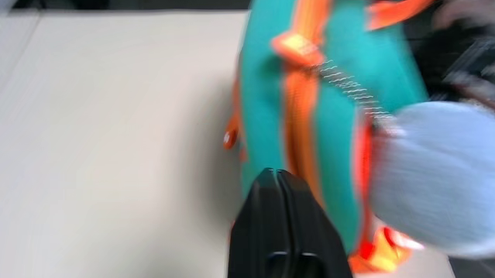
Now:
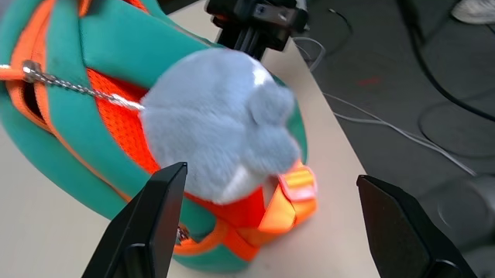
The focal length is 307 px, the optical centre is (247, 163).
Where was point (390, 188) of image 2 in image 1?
on the gripper
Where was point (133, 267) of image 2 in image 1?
on the gripper
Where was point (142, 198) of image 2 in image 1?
on the gripper
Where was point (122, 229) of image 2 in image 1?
on the gripper
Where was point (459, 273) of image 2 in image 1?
on the gripper
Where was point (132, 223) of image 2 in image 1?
on the gripper
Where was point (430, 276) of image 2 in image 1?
on the gripper
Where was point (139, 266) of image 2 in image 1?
on the gripper
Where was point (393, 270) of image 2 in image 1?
on the gripper
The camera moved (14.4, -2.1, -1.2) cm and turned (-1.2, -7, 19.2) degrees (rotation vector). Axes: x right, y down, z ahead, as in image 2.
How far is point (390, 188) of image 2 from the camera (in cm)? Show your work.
Match in image 1: it moves with the camera, so can't triangulate
Estimated depth ≈ 10.3 cm
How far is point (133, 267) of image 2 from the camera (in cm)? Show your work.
Match in image 1: it moves with the camera, so can't triangulate
Estimated depth ≈ 7.7 cm
